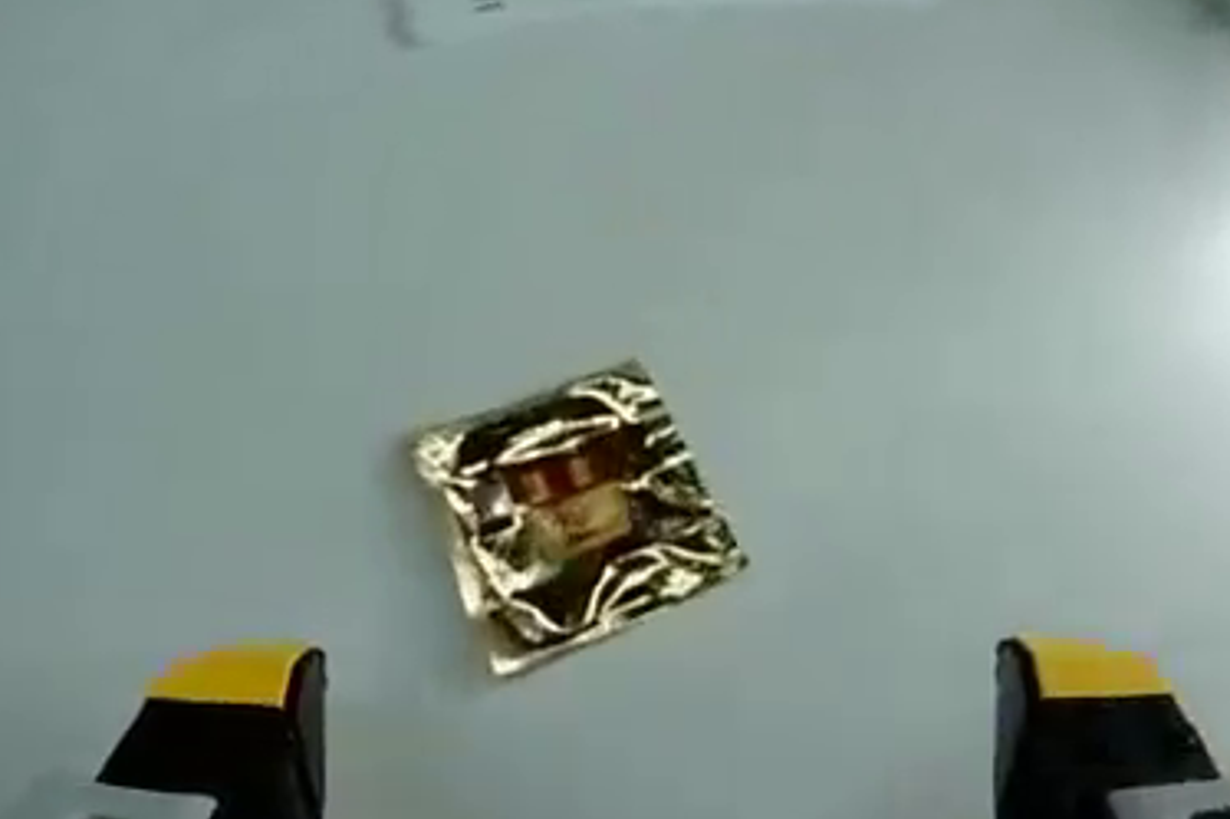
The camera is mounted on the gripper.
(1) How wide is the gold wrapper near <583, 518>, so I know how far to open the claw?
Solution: About 6.2 centimeters.
